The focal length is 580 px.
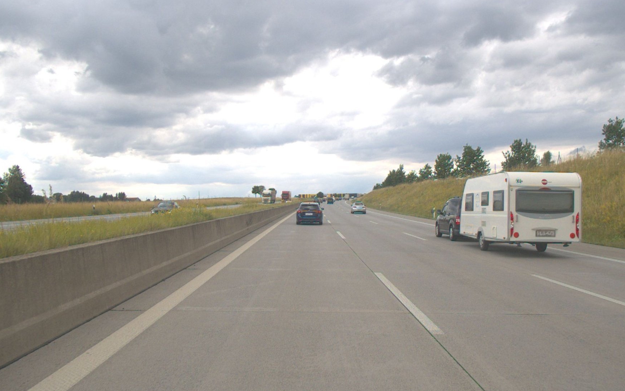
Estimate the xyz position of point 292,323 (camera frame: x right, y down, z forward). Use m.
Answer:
(-0.26, 1.57, 7.45)

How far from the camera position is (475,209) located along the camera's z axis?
2068cm

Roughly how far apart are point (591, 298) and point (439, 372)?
551 centimetres

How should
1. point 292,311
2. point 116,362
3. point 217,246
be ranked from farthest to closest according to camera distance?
point 217,246 → point 292,311 → point 116,362

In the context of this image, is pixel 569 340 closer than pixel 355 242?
Yes

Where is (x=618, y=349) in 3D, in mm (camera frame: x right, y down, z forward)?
(3303, 1580, 6213)

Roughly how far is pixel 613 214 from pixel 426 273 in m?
22.9

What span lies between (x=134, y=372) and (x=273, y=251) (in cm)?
1276

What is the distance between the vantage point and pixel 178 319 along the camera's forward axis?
24.6 ft

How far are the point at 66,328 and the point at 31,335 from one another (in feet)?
2.56

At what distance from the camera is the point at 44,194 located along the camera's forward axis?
700cm

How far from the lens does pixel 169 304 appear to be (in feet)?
28.5

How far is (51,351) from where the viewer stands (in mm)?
6002

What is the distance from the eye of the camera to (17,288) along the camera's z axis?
228 inches

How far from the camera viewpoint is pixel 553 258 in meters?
16.6

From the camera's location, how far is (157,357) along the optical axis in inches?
226

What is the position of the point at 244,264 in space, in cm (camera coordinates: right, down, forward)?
(-166, 161, 1415)

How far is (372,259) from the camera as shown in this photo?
51.5 feet

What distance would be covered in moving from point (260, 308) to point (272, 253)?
8.94 meters

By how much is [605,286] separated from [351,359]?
7468 mm

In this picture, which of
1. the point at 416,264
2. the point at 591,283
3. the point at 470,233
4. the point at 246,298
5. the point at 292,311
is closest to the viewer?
the point at 292,311

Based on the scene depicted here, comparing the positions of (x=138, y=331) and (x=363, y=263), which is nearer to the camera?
(x=138, y=331)
